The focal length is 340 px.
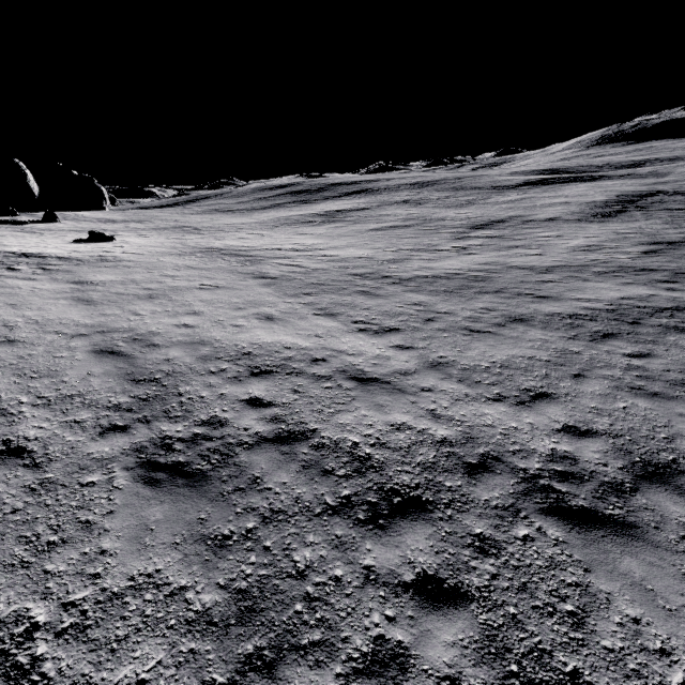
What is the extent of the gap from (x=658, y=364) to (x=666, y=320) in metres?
3.05

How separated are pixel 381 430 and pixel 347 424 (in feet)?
2.02

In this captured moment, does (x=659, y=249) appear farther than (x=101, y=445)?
Yes

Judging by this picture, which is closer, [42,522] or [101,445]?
[42,522]

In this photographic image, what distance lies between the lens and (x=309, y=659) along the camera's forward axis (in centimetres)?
326

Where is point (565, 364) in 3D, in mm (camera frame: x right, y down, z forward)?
(5284, 520, 8109)

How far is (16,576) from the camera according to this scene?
368 centimetres

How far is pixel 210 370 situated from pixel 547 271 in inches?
567

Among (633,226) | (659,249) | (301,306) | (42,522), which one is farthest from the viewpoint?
(633,226)

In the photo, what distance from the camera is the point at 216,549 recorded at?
410cm

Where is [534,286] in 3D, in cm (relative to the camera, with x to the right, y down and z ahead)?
(738, -216, 1316)

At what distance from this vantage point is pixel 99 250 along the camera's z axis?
1956 cm

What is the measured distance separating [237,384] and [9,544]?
3.81 meters

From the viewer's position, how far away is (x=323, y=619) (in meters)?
3.55

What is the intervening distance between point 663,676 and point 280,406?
5.67 metres

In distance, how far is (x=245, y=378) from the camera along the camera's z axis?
23.9 feet

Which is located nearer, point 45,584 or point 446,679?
point 446,679

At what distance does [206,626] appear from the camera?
3445mm

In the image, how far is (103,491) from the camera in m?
4.66

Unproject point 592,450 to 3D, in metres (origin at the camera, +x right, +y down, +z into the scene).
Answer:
(4.22, 1.82, 5.79)

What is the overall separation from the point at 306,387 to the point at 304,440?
5.12 feet

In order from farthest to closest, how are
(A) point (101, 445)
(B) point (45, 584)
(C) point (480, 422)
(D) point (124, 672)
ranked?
(C) point (480, 422) → (A) point (101, 445) → (B) point (45, 584) → (D) point (124, 672)

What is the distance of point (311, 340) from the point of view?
9.02m
